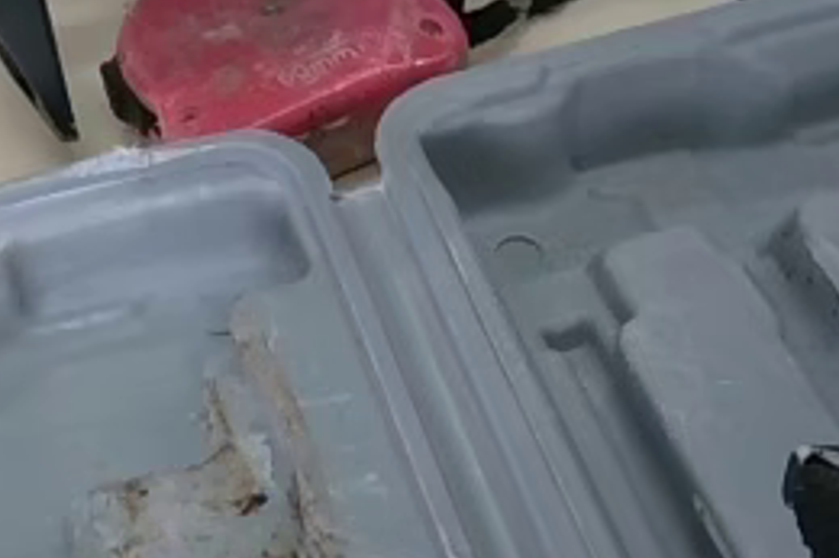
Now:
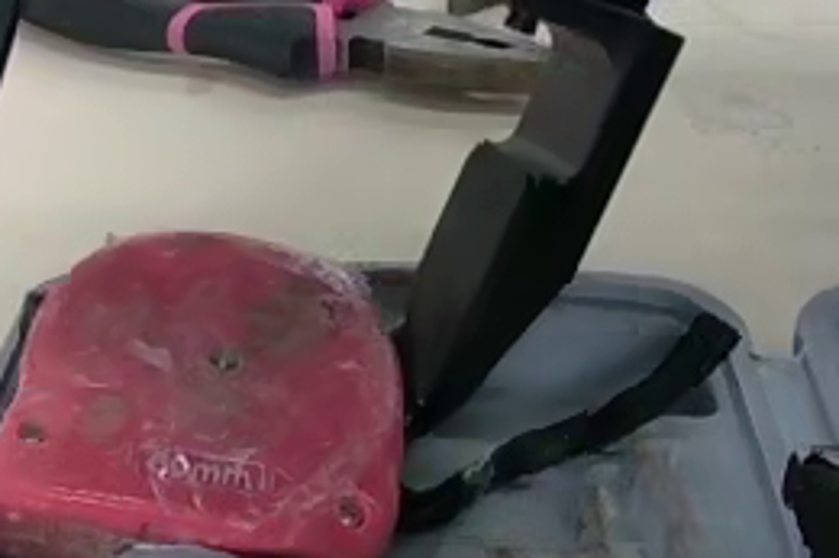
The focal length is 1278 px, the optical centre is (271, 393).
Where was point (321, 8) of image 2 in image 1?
out of view
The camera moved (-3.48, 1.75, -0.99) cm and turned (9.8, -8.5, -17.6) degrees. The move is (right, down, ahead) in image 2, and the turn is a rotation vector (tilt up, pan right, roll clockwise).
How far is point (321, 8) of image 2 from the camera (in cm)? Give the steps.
Match in image 1: out of view, so can't triangulate
Depth by eye ~ 33.0 cm
